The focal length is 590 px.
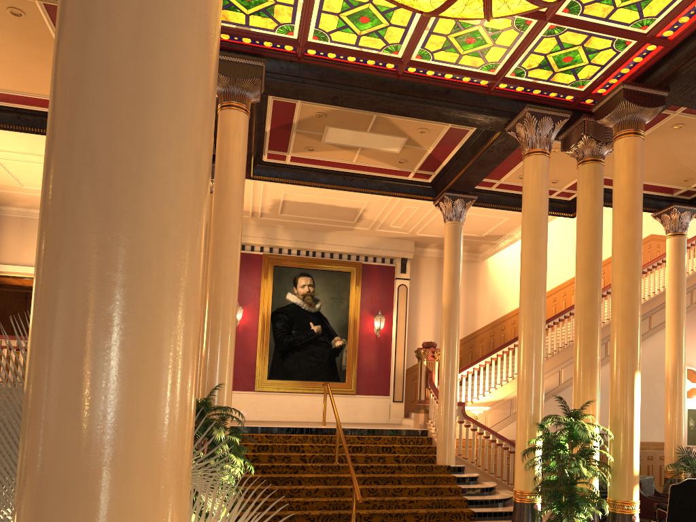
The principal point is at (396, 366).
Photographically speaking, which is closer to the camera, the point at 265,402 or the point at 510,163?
the point at 510,163

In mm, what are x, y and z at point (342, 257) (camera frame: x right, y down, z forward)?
(-1404, -2825, 15407)

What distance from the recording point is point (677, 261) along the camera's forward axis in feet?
36.7

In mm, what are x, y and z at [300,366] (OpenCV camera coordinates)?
(-2367, -7, 14915)

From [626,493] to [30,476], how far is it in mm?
6822

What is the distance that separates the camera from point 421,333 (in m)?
16.0

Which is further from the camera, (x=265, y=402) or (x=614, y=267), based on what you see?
(x=265, y=402)

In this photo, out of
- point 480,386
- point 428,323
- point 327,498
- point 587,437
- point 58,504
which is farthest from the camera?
point 428,323

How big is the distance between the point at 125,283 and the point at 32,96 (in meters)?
9.26

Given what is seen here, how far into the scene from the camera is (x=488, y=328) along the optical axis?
1653cm

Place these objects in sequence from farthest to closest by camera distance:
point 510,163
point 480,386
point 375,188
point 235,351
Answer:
1. point 235,351
2. point 480,386
3. point 375,188
4. point 510,163

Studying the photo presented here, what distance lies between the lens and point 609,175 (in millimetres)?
10617

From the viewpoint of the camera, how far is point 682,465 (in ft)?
34.7

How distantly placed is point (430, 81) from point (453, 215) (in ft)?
11.2

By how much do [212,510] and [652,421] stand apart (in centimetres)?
1340

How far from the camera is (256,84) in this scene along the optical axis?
6.90 meters

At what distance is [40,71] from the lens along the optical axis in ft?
25.4

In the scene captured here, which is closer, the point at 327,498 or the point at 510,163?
the point at 327,498

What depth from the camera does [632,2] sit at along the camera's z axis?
611 cm

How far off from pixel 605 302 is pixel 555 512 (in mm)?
10940

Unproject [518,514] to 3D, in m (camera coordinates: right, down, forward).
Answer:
(1.61, 1.89, 7.53)

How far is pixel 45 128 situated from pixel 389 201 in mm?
6297

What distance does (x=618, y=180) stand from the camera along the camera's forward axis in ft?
23.9
